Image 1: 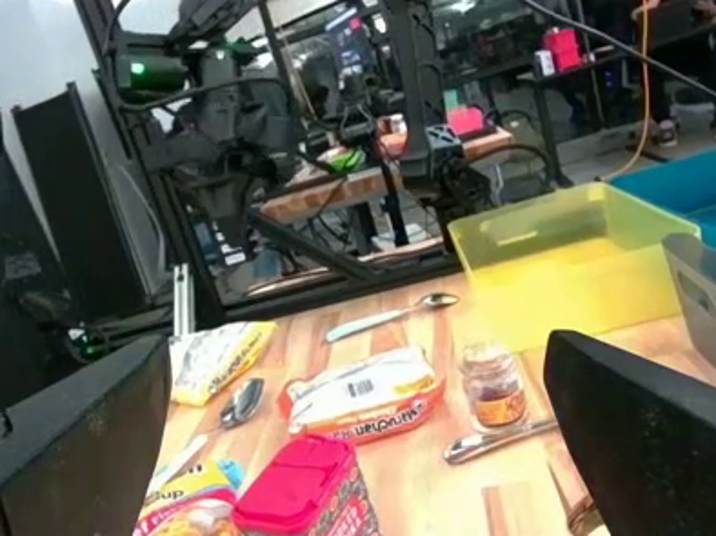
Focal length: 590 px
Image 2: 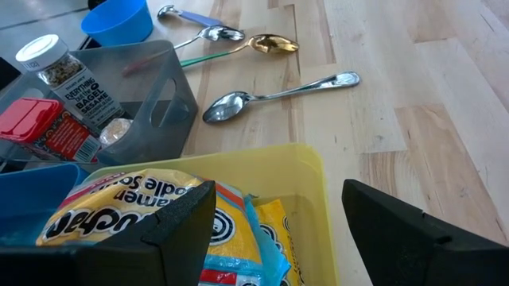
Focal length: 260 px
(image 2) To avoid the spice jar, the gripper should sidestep right.
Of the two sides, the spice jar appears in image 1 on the right.
